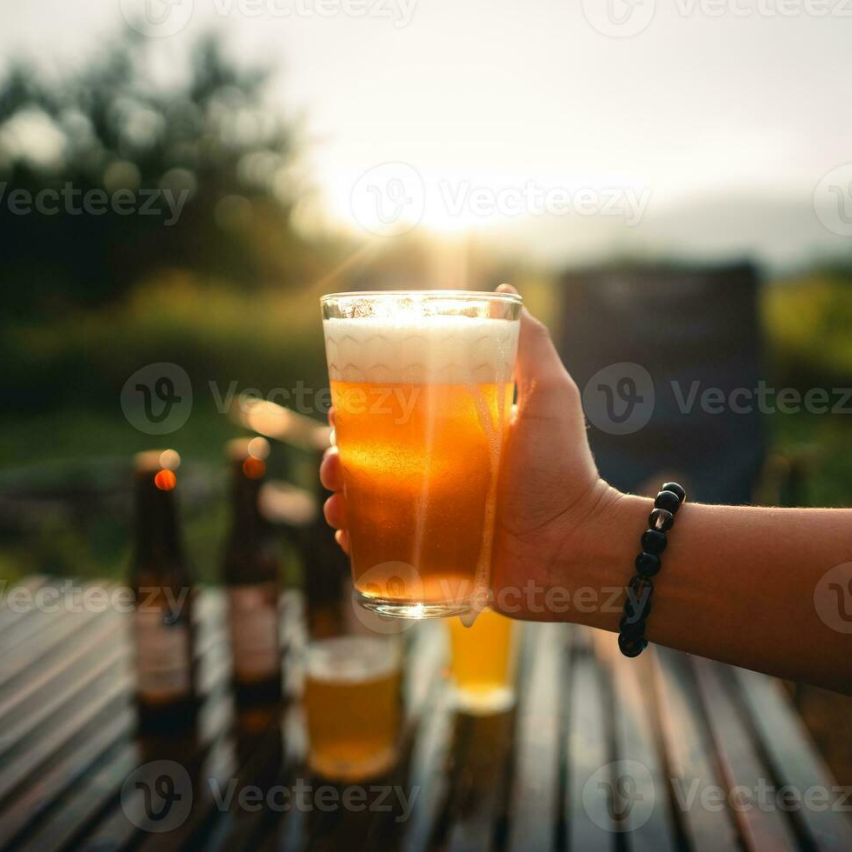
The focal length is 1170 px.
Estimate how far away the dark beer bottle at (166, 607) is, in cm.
67.3
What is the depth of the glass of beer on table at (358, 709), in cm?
62.4
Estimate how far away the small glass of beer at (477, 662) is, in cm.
72.2
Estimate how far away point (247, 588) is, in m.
0.704
